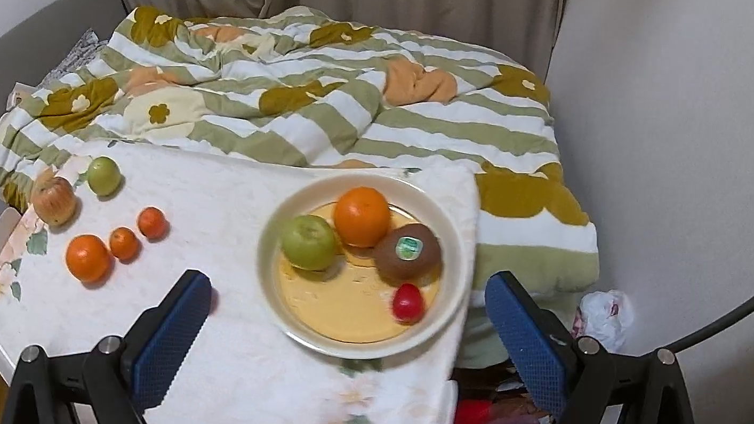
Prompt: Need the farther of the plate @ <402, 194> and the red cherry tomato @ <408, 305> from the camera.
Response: plate

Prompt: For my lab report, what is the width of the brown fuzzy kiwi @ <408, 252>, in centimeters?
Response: 6

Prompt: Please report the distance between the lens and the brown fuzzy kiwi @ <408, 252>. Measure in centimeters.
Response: 28

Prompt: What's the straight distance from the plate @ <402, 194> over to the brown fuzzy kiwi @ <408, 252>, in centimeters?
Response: 9

